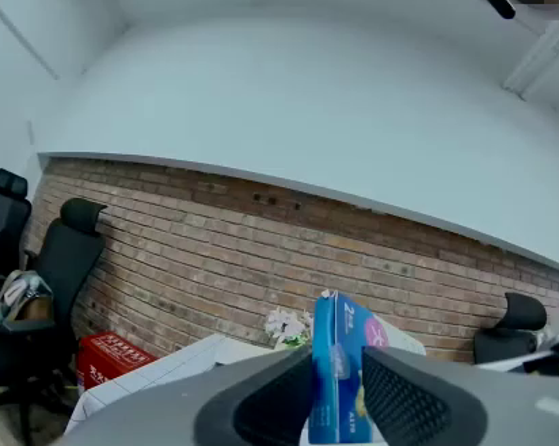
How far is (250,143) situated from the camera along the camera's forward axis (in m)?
0.903

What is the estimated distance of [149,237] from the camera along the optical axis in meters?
1.014

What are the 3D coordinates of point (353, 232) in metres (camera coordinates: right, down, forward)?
(0.320, 0.038, 0.851)

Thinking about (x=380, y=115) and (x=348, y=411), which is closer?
(x=348, y=411)

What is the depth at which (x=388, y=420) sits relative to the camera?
0.063 m

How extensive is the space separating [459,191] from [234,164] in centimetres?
98.7

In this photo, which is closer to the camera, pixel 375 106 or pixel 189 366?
pixel 189 366

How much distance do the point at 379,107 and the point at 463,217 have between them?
0.642 m

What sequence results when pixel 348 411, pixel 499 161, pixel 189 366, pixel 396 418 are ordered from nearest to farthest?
pixel 396 418 < pixel 348 411 < pixel 189 366 < pixel 499 161

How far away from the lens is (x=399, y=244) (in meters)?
0.797

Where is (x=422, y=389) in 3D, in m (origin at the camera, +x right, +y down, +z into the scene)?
(0.048, 0.061, 0.047)

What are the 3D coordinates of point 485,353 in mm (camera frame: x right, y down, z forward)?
(825, 537, 468)

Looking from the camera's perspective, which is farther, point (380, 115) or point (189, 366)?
point (380, 115)

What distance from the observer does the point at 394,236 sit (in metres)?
0.813

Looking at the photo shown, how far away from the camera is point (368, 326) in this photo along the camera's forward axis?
0.118 meters

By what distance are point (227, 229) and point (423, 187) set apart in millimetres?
879

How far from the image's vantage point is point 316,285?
810mm

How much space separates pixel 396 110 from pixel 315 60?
0.556 metres

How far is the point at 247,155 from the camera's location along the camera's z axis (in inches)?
34.86

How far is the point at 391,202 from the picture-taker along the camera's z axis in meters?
0.719

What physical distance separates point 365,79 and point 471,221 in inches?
34.78

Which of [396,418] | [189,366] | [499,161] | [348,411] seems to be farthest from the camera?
[499,161]

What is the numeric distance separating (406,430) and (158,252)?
1.137 metres
